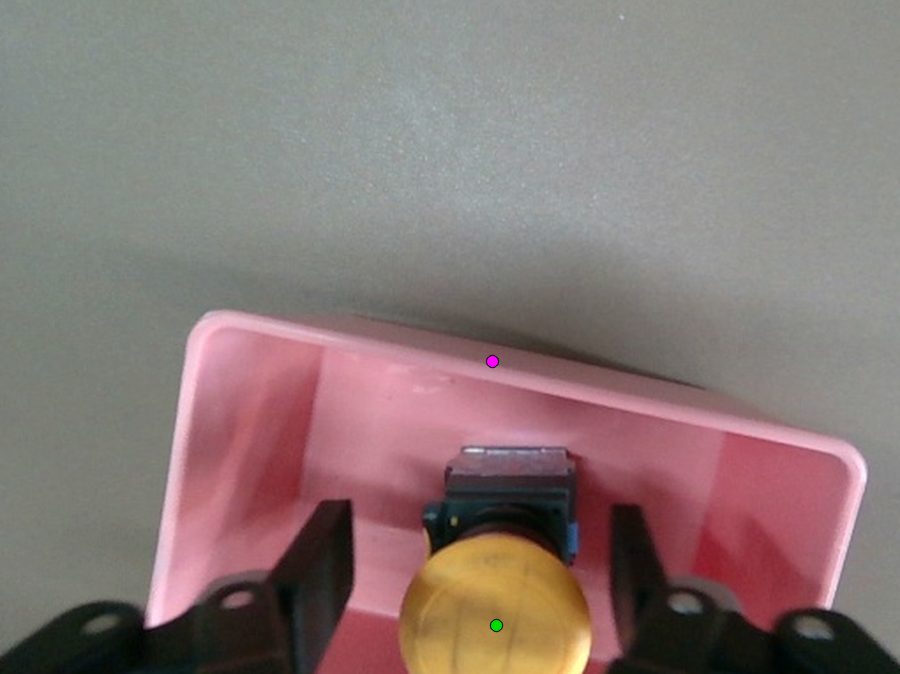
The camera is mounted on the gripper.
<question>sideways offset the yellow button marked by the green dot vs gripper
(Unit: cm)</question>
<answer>Maybe 0.4 centimetres to the right.</answer>
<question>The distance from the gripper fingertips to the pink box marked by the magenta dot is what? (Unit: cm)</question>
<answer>Looks like 4.5 centimetres.</answer>
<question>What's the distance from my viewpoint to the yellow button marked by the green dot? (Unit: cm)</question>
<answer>Its depth is about 13.2 centimetres.</answer>
